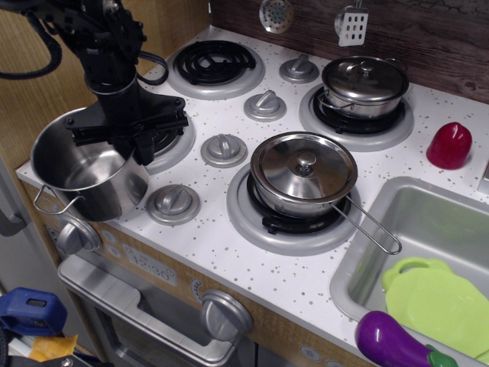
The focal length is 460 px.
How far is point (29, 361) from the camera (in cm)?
25.9
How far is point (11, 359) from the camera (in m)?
0.26
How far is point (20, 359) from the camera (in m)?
0.26
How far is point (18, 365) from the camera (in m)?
0.26
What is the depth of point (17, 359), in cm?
26.0
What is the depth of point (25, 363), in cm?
25.8
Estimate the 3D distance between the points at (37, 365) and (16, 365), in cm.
1.1
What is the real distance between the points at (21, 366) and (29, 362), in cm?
0.4
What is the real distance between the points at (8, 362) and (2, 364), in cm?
0.3
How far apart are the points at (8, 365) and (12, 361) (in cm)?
0.3
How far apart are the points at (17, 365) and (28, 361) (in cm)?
0.6
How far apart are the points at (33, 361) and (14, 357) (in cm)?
1.2
